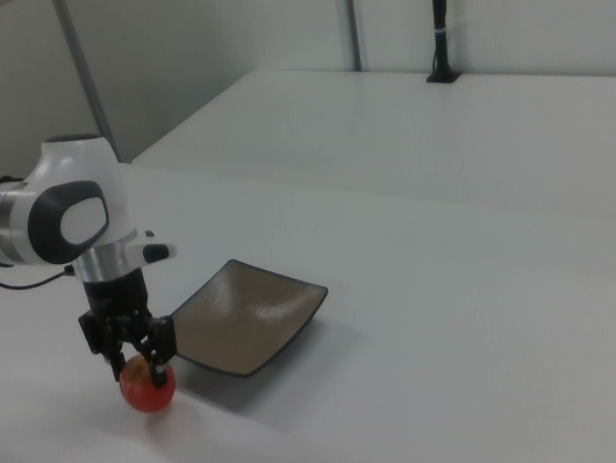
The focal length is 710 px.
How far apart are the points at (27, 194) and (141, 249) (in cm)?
16.7
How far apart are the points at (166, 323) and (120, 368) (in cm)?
12.8
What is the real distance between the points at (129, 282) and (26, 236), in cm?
17.3
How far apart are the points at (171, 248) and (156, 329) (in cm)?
10.6
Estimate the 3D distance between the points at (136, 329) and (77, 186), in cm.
22.5
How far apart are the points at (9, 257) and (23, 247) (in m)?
0.04
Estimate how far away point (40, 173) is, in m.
0.79
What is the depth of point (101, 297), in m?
0.89
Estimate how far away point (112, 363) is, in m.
0.97
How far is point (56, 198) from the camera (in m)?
0.76
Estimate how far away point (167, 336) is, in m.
0.92
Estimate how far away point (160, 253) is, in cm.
89.7
